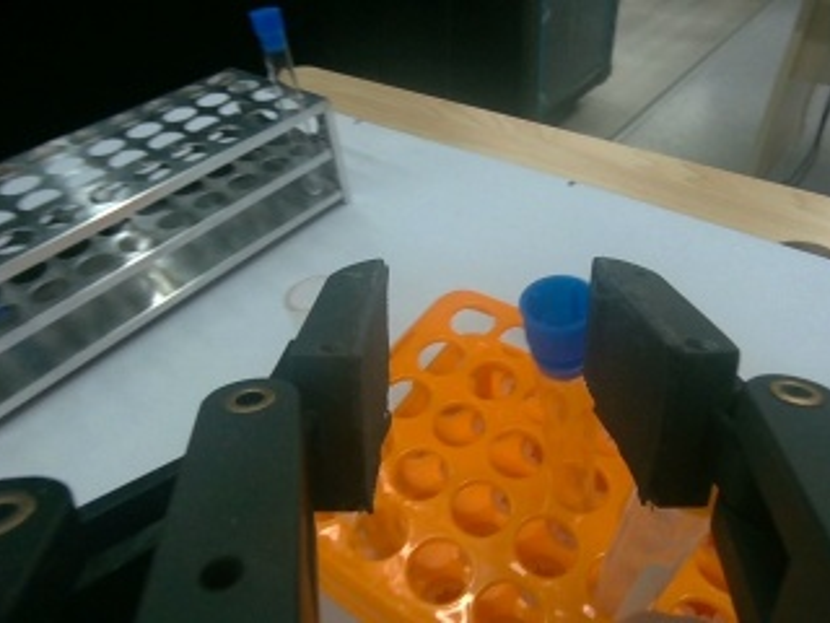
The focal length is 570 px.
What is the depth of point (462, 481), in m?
0.18
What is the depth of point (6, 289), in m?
0.27
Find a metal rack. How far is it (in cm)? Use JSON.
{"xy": [58, 247], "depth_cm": 25.4}
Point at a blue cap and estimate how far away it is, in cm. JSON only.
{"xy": [553, 305], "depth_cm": 10.6}
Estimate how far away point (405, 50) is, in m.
1.41
